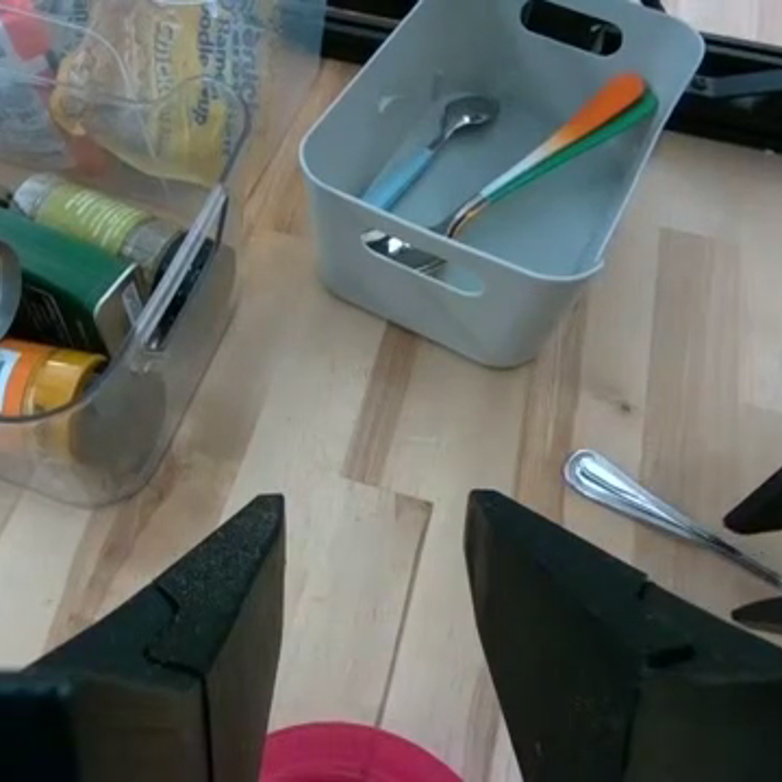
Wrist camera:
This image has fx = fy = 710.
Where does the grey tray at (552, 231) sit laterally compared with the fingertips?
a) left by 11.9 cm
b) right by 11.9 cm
b
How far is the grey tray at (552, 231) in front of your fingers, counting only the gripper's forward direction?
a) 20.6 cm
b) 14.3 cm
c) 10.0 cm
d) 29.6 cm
d
